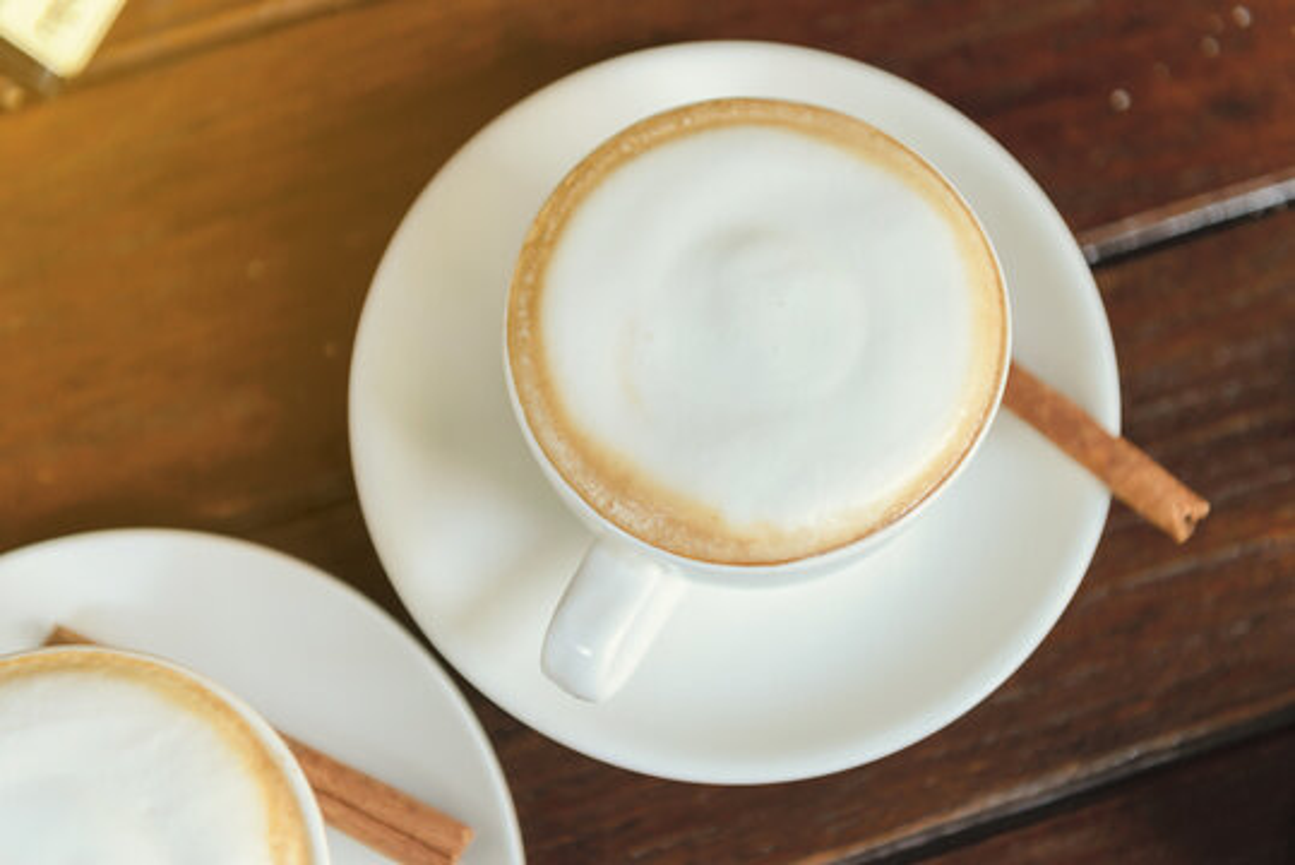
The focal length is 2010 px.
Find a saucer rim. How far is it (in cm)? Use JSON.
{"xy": [803, 755], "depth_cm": 39.6}
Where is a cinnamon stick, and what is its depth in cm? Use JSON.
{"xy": [1106, 455], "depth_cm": 40.6}
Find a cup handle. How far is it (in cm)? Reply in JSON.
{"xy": [609, 621], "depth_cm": 37.0}
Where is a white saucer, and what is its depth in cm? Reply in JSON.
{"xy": [719, 642], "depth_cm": 40.7}
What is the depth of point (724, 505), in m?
0.363
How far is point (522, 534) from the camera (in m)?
0.408
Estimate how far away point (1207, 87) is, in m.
0.465
